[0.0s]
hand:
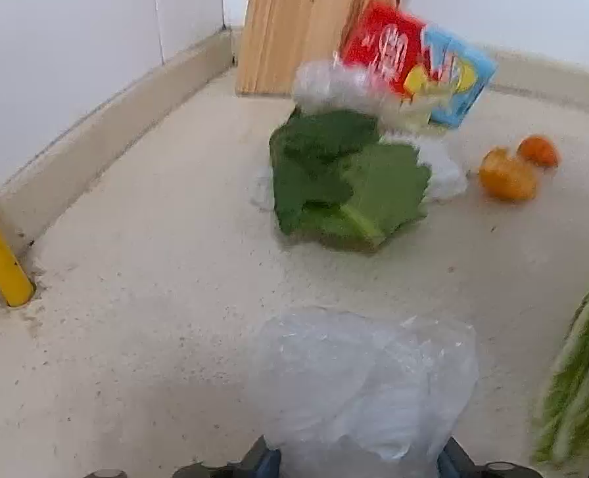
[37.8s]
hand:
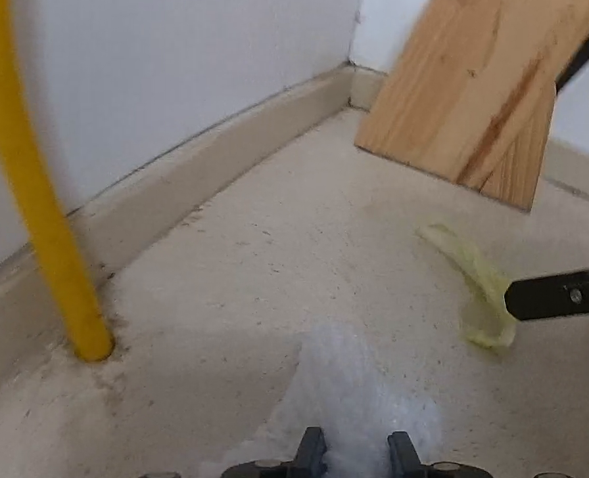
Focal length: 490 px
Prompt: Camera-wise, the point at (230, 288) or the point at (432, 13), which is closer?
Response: The point at (230, 288)

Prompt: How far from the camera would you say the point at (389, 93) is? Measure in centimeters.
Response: Approx. 36.9 cm

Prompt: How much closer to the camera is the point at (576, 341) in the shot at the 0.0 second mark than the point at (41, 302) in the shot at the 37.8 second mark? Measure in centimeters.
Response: 3.0 cm

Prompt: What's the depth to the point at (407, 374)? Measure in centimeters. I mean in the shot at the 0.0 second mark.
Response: Approx. 13.7 cm

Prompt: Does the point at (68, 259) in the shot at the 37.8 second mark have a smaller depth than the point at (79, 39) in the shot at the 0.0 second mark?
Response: Yes

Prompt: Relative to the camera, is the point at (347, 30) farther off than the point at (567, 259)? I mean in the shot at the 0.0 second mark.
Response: Yes

